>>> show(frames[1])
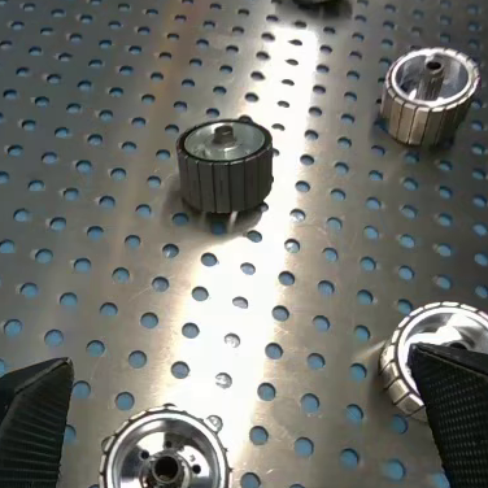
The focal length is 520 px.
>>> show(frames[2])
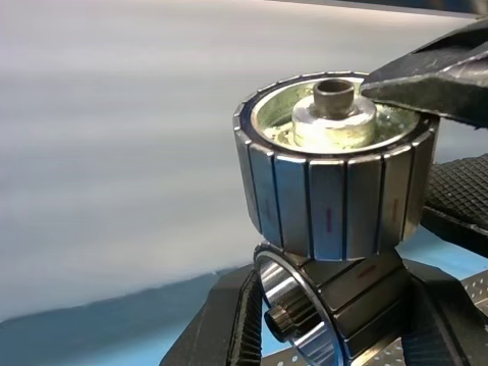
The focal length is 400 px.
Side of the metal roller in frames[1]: right.
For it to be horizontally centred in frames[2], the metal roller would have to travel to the left.
